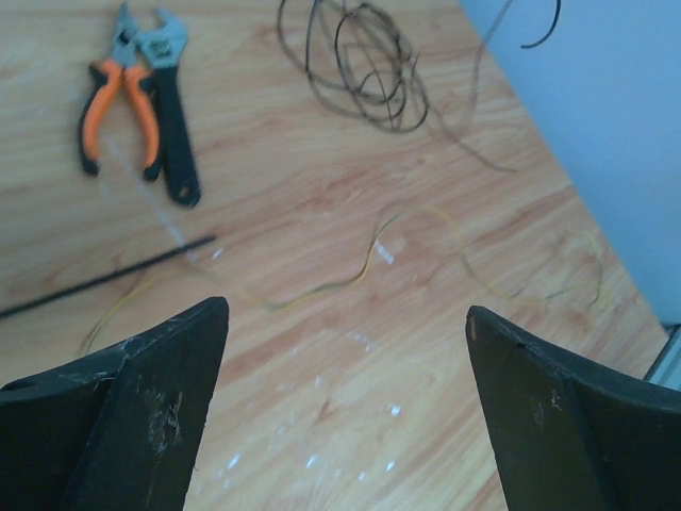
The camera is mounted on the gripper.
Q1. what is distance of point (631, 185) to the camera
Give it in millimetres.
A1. Relative to the camera, point (631, 185) sits at a depth of 610 mm.

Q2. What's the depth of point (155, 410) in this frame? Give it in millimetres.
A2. The distance from the camera to point (155, 410) is 96 mm.

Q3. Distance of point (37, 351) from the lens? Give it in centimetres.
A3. The estimated depth of point (37, 351) from the camera is 25.3 cm.

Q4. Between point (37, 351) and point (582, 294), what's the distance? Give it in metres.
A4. From point (37, 351) to point (582, 294) it is 0.565 m.

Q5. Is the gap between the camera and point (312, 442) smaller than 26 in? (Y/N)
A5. Y.

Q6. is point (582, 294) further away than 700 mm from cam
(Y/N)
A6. N.

